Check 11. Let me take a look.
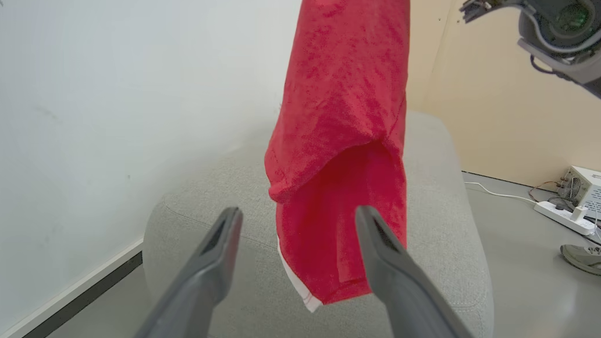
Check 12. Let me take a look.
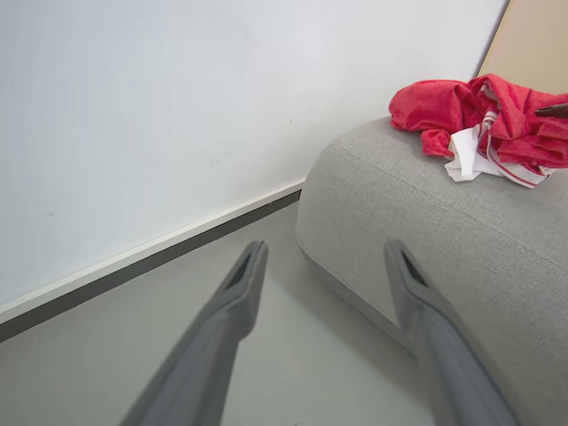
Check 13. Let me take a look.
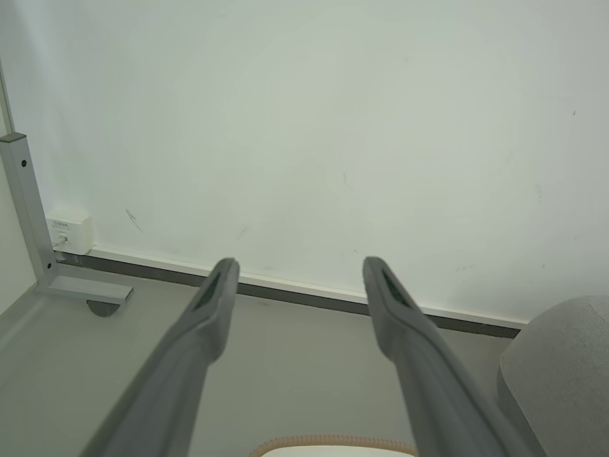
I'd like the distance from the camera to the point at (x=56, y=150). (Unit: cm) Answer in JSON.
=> {"value_cm": 57.2}
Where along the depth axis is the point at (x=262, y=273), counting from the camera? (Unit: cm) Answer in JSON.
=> {"value_cm": 74.4}
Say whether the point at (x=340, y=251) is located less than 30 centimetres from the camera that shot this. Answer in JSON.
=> {"value": false}
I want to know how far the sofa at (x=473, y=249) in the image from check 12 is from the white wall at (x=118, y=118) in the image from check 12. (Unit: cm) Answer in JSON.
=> {"value_cm": 49.7}
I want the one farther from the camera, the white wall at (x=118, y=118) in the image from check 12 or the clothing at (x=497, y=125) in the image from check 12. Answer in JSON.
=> {"value": "white wall"}
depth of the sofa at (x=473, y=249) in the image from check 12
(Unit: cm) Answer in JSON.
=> {"value_cm": 32.6}
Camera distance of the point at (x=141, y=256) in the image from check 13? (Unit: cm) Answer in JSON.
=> {"value_cm": 70.4}
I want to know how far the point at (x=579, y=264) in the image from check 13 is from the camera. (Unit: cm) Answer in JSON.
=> {"value_cm": 76.1}
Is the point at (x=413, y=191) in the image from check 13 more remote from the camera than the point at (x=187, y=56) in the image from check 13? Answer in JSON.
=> {"value": true}
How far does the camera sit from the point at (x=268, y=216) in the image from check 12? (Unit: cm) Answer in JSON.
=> {"value_cm": 76.1}
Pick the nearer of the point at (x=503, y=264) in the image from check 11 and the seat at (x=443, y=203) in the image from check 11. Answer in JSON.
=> {"value": "seat at (x=443, y=203) in the image from check 11"}
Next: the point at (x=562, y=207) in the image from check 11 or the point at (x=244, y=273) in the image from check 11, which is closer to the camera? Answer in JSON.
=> {"value": "point at (x=244, y=273) in the image from check 11"}
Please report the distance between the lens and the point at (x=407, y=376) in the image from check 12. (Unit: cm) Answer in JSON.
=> {"value_cm": 47.9}
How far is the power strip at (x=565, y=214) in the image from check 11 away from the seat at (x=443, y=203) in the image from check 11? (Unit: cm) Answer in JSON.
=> {"value_cm": 105.8}
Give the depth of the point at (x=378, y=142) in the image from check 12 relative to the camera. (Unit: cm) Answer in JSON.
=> {"value_cm": 43.4}
